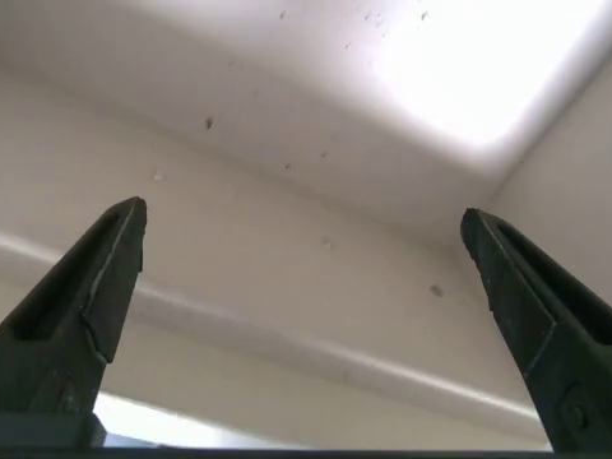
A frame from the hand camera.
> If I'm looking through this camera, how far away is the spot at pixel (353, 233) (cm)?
Approximately 26.5 centimetres.
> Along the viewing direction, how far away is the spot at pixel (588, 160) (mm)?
230 millimetres or so.
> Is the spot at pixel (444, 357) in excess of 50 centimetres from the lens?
no
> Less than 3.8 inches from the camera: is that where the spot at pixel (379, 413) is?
no
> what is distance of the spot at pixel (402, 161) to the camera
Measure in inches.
The camera is 11.0 inches from the spot at pixel (402, 161).
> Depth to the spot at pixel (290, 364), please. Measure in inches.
6.8 inches from the camera.
